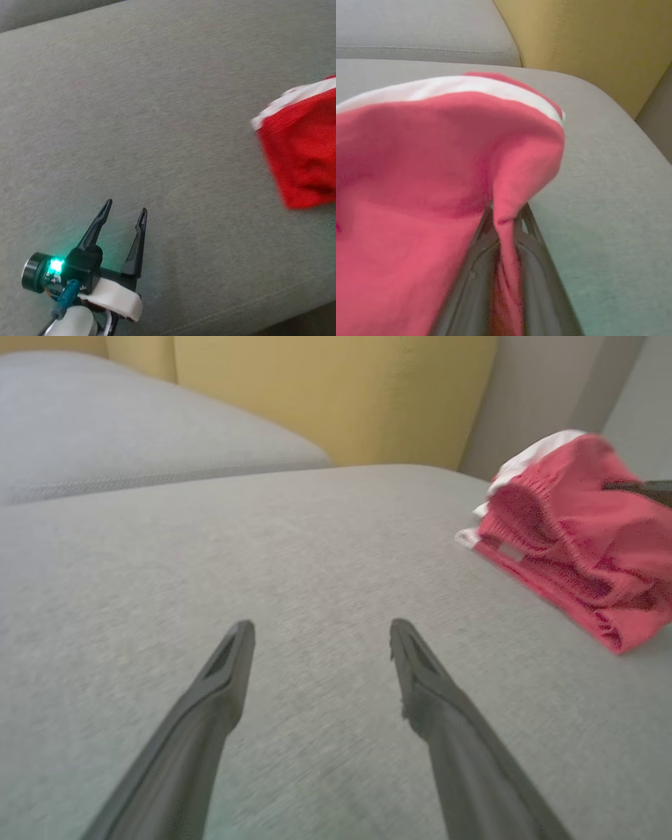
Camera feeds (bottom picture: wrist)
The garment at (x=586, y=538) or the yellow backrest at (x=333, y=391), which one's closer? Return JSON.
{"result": "garment"}
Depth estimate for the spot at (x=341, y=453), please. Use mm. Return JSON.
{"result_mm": 725}
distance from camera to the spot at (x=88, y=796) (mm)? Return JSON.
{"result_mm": 98}
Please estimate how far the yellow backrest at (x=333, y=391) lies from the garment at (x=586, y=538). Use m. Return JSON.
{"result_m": 0.614}
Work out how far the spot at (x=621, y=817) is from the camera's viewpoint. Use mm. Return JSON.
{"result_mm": 137}
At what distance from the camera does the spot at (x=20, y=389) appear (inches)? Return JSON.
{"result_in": 30.1}
